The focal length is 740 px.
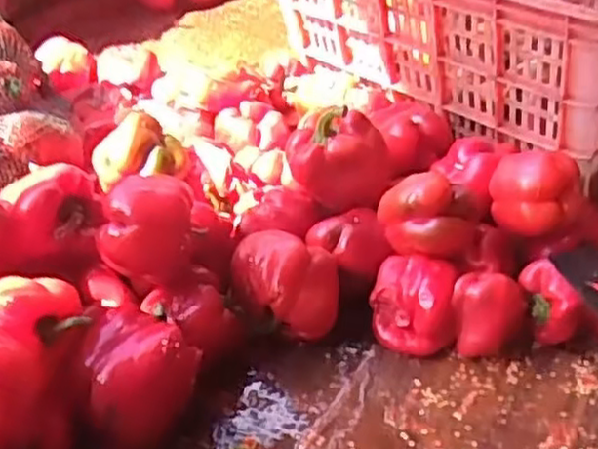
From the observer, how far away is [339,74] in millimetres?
1033

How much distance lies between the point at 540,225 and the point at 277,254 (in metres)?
0.272

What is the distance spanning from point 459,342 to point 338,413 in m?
0.139

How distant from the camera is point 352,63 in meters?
1.016

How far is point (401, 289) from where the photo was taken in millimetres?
709

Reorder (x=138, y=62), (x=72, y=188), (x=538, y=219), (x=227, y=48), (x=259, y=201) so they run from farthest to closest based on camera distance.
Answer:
(x=227, y=48)
(x=138, y=62)
(x=259, y=201)
(x=538, y=219)
(x=72, y=188)

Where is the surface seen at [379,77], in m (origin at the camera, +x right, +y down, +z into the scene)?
(0.113, -0.205, 1.035)

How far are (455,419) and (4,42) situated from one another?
630mm

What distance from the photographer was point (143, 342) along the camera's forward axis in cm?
60.6

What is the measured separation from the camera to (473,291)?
0.684 m

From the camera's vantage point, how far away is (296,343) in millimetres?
733

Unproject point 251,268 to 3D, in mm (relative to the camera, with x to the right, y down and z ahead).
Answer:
(-46, 43, 709)

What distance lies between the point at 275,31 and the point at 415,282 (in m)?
0.809

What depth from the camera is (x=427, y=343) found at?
715 mm

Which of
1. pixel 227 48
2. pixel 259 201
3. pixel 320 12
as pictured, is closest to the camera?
pixel 259 201

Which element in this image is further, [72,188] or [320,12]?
[320,12]

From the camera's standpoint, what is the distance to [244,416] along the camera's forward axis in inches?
26.12

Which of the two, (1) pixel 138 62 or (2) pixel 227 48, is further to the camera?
(2) pixel 227 48

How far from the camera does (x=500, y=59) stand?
0.835 meters

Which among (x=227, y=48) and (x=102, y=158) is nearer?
(x=102, y=158)

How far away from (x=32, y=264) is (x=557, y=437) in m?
0.482

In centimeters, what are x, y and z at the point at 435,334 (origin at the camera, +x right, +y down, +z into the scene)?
(13.2, 10.6, 70.8)

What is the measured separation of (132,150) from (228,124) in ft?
0.761
